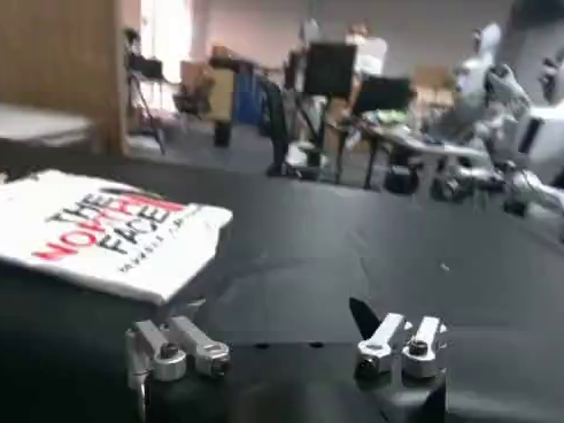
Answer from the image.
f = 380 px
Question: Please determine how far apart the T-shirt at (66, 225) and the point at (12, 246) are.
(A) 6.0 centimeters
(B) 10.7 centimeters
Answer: A

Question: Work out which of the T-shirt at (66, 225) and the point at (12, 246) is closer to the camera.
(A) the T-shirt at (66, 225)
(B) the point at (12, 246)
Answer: B

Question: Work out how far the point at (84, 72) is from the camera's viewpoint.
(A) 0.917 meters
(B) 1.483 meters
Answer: B

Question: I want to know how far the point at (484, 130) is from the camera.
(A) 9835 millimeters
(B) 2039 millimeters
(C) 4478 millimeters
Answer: B

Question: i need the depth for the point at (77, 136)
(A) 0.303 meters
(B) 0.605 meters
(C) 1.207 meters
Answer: C

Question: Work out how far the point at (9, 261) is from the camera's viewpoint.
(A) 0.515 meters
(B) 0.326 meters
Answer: B

